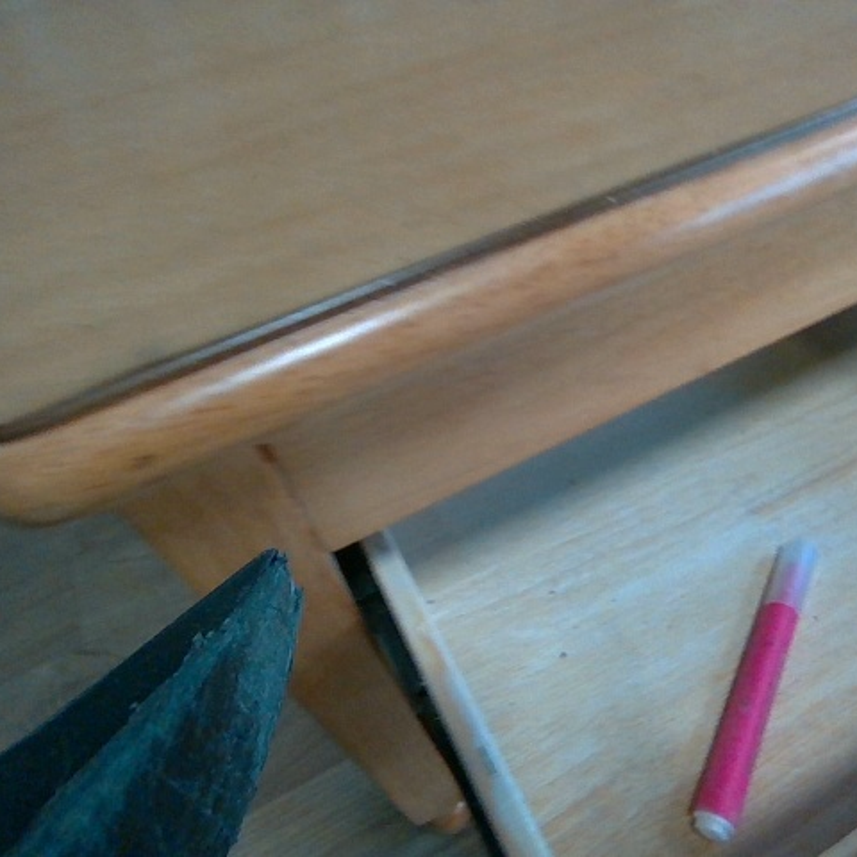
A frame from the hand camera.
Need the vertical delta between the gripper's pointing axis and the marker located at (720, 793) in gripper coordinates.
Down 18.0 cm

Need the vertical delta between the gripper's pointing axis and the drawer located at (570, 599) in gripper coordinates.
Down 16.5 cm

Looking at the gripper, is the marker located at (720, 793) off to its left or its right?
Right

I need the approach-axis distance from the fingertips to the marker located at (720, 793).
8.4 cm

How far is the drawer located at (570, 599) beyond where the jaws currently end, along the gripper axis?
17.3 cm

